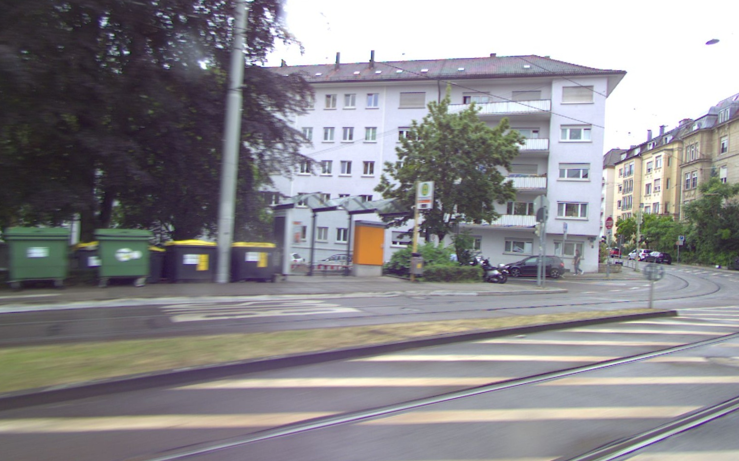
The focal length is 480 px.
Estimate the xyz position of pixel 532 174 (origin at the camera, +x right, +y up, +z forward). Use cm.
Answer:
(1219, 407, 3686)

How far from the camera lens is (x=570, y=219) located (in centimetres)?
3693

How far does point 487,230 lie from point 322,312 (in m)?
30.9

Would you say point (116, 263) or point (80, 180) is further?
point (80, 180)

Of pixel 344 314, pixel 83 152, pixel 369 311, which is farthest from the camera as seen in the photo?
pixel 83 152

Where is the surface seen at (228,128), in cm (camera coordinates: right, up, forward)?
(-418, 288, 1398)

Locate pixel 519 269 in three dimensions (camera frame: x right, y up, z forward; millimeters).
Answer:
(10608, -2655, 34874)

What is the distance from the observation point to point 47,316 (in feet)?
29.2

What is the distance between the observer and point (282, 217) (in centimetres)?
1539

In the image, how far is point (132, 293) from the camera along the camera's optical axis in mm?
10957

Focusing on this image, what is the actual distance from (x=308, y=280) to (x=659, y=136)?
264 ft

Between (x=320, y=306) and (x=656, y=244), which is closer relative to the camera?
(x=320, y=306)

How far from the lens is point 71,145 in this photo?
1288cm

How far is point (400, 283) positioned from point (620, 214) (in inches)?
2916

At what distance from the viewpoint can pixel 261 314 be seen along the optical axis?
9454 mm

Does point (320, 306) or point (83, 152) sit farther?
point (83, 152)

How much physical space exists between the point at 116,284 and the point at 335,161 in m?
30.8

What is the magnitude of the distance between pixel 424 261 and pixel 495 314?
10117 mm

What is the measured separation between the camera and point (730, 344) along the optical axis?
25.4 ft

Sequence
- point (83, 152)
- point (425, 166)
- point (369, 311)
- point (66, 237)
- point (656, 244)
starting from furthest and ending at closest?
1. point (656, 244)
2. point (425, 166)
3. point (83, 152)
4. point (66, 237)
5. point (369, 311)

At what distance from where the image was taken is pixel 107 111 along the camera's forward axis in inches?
531

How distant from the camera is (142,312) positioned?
9.32 m

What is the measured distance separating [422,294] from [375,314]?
4660 mm
